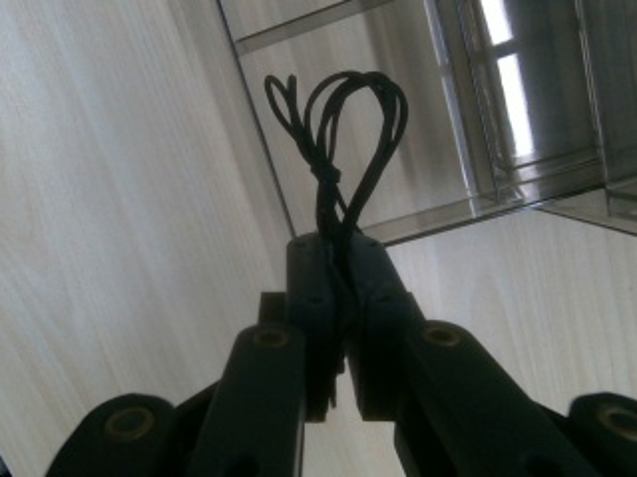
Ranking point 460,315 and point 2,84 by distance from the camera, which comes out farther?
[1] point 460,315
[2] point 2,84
1
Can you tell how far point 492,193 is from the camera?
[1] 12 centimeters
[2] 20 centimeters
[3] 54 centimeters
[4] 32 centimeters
2
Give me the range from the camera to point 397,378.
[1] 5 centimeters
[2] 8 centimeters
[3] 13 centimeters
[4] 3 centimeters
2
